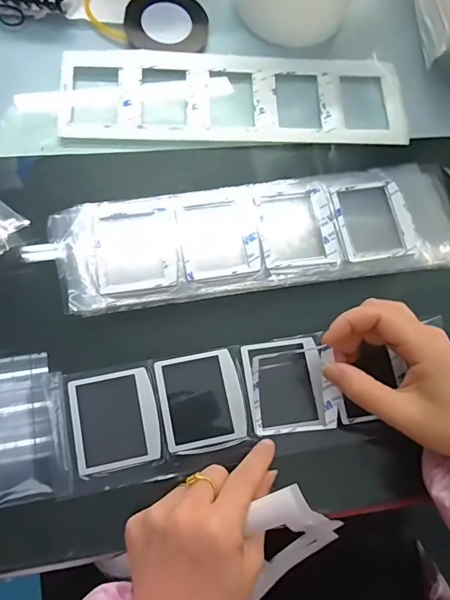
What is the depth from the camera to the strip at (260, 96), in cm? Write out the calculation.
Edge pixels: (61, 94), (402, 101)
Actual size across the line of sight ≈ 31.2 cm
Size in pixels = √((402 − 61)² + (101 − 94)²) = 341 px
Focal length ≈ 420 px
Distance from the camera = focal length × actual size / size in pixels = 420 × 31.2 / 341 = 38.4 cm
